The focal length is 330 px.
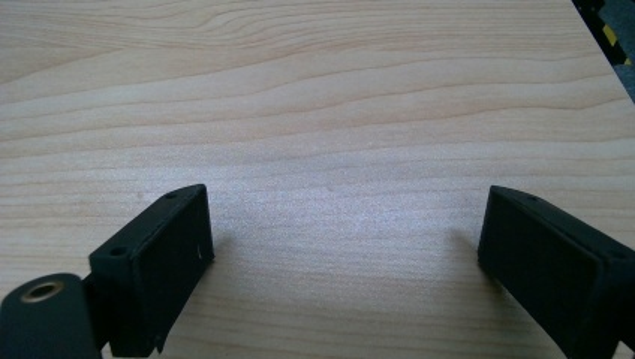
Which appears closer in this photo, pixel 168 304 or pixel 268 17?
pixel 168 304

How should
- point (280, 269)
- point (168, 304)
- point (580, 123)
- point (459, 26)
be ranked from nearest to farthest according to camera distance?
point (168, 304), point (280, 269), point (580, 123), point (459, 26)

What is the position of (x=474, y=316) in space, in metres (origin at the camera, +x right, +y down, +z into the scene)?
(0.045, 0.039, 0.092)

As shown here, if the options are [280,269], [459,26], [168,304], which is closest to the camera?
[168,304]

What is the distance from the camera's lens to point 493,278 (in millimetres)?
97

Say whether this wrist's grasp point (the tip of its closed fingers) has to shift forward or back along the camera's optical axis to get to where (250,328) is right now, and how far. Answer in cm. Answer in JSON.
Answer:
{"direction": "back", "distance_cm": 2.2}

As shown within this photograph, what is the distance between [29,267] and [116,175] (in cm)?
3.6

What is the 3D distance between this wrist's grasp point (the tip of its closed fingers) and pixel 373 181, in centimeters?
1.2

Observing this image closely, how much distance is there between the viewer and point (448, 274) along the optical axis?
98 mm

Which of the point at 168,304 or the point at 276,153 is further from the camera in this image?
the point at 276,153

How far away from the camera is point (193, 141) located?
121 millimetres

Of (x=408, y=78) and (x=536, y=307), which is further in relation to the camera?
(x=408, y=78)

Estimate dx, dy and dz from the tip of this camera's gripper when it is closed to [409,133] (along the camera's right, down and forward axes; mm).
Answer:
(26, -24, 10)

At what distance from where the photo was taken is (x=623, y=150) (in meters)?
0.12

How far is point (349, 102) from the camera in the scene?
0.13 metres

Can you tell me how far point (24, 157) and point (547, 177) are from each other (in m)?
0.19

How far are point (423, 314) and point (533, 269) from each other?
0.111 ft

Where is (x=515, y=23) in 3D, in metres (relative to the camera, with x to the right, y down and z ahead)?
(0.095, -0.074, 0.154)

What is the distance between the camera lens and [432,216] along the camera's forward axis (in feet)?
0.35

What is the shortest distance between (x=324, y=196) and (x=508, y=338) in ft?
0.22

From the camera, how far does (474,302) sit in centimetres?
9.4

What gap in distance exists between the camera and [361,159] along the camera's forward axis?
117 mm

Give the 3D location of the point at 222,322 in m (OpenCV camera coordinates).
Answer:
(-0.027, 0.040, 0.091)

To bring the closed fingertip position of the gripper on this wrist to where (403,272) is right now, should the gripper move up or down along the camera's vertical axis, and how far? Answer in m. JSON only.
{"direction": "down", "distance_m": 0.022}

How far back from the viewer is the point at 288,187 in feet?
0.37

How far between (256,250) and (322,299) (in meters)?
0.03

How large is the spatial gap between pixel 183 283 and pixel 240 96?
0.267 ft
